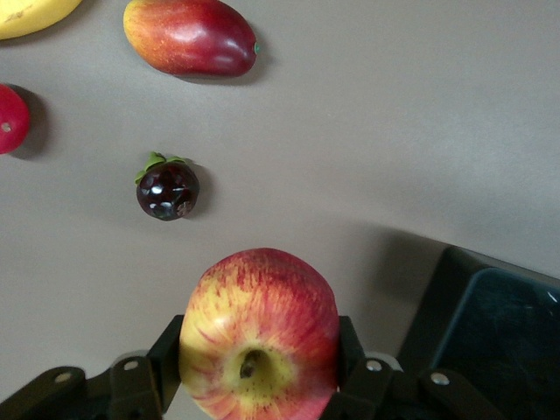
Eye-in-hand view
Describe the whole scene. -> A black gripper has its jaws around a red and yellow apple above a plain grey surface. Beyond it lie a small dark round fruit with green leaves, a red and yellow mango-like fruit, part of a round red object and the end of a banana. A dark, shiny container or tray is partly visible at the lower right.
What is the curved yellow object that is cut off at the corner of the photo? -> It looks like a banana.
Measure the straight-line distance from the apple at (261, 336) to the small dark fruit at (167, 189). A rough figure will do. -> Close to 9in.
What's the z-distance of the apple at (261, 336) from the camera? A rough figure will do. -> Maybe 5in.
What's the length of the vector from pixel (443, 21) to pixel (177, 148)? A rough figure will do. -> ~11in
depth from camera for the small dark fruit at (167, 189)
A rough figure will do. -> Roughly 13in.
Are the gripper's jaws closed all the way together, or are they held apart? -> The jaws are held apart, with one on each side of an apple.
